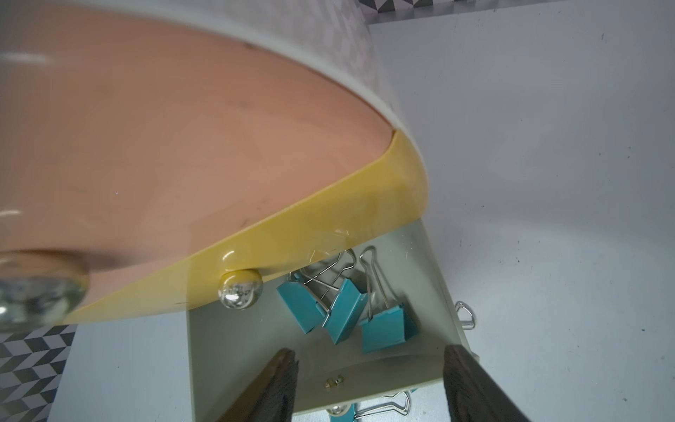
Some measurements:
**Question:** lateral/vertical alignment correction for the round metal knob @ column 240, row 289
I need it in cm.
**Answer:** 6.3 centimetres to the left, then 0.0 centimetres up.

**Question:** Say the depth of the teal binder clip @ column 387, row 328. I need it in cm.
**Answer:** 18.7 centimetres.

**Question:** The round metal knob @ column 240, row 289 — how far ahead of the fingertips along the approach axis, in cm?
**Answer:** 3.4 centimetres.

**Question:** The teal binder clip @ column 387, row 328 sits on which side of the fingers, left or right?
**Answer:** Right.

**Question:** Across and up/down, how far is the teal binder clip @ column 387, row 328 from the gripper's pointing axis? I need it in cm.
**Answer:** 2.5 centimetres to the right, then 6.8 centimetres down.

